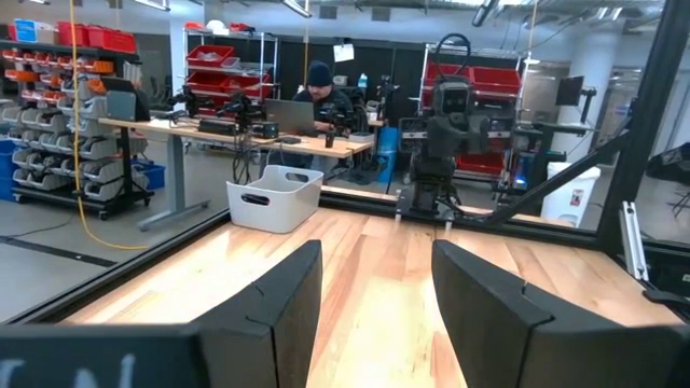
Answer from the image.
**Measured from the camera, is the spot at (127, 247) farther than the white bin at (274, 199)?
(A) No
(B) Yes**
(B)

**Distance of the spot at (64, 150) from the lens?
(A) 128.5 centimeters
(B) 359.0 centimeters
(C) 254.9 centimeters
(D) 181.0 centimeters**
(C)

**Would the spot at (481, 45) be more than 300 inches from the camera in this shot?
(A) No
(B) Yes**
(A)

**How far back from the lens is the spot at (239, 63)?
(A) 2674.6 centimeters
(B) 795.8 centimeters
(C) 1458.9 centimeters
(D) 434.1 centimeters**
(D)

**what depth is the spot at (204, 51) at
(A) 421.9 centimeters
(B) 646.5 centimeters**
(A)

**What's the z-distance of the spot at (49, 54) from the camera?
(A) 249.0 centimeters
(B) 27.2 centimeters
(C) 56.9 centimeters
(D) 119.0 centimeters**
(A)

